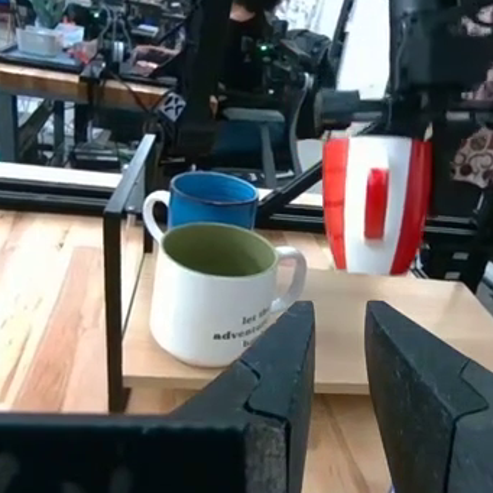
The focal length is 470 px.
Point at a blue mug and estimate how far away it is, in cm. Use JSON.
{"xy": [210, 206], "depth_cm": 42.5}
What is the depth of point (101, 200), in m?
0.70
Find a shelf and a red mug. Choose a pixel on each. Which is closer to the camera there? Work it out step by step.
Shelf: pixel (459, 314), depth ≈ 54.8 cm
Red mug: pixel (376, 206), depth ≈ 34.9 cm
Compare the depths: 34.9 < 54.8
Answer: red mug
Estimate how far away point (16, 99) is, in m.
1.53
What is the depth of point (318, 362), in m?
0.42
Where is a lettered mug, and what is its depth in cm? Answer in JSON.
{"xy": [216, 291], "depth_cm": 34.5}
